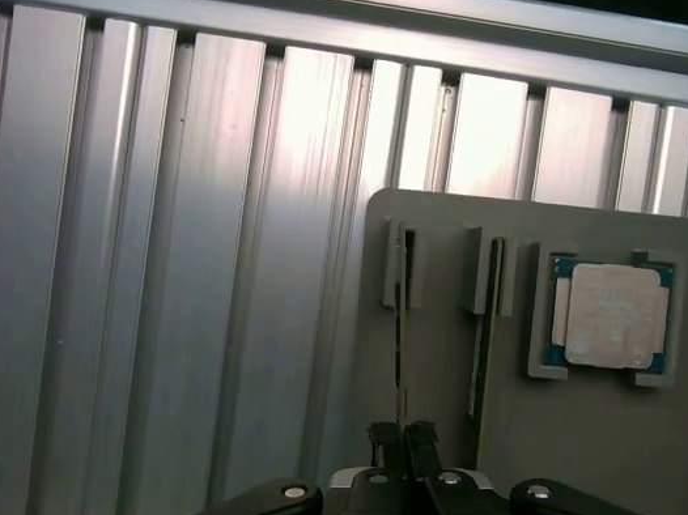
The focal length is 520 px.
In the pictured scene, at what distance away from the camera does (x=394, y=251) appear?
216 millimetres

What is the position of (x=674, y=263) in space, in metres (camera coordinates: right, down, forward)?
(0.142, 0.002, 0.213)

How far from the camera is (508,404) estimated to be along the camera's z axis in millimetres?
223

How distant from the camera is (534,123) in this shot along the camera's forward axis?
0.234 metres

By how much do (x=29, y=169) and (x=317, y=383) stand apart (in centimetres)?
15.9

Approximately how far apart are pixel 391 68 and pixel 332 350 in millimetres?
130

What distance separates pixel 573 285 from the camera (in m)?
0.211

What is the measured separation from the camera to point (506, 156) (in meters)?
0.232

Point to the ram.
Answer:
[399,332]

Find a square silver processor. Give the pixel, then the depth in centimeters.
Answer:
(611, 316), 21.0 centimeters

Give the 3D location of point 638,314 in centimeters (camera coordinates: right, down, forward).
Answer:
(12.5, 2.4, 21.1)

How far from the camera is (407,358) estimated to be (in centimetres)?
22.4

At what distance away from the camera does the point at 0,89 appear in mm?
236

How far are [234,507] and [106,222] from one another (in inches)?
6.93

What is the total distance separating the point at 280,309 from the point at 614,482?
0.170 meters

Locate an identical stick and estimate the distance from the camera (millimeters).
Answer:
(479, 347), 215 millimeters

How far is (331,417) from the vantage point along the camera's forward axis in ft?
0.753
